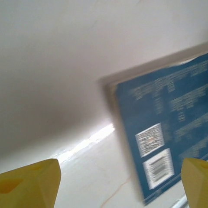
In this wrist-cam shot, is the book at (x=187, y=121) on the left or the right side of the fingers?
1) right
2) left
1)
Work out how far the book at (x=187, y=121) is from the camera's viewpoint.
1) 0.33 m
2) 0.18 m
2)
